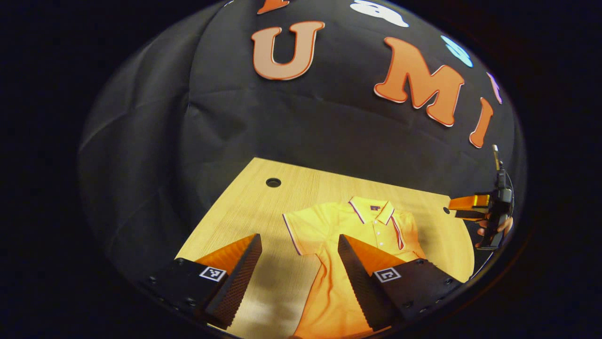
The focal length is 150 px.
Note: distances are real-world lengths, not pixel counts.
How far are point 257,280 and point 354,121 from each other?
624mm

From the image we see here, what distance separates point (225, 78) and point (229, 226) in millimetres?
649

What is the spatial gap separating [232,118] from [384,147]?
2.172 ft

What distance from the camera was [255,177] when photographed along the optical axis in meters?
0.554

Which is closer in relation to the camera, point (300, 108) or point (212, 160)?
point (300, 108)

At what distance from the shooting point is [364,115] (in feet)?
1.597

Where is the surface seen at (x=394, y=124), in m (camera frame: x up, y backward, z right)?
(0.212, -0.473, 0.362)

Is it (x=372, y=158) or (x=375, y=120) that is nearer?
(x=375, y=120)

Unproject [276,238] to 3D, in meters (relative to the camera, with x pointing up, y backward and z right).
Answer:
(-0.186, -0.342, -0.062)

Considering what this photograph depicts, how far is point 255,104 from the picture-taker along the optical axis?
53.7cm

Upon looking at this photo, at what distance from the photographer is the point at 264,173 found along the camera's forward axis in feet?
1.929

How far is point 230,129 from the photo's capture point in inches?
23.98

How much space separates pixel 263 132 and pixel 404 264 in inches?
25.29

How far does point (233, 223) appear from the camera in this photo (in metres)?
0.356

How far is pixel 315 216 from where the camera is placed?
42.2 centimetres

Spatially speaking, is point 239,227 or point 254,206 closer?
point 239,227

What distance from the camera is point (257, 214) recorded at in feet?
1.311
